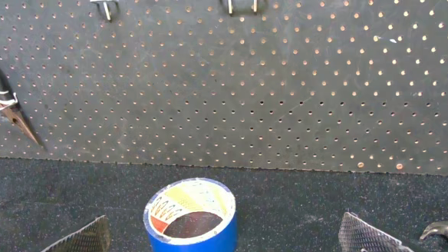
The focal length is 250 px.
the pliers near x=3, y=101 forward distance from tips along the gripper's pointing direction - 28.2 cm
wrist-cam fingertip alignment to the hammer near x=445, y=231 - 22.3 cm right, 12.9 cm down
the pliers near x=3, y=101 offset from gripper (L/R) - 34.0 cm left
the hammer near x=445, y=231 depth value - 25.5 cm
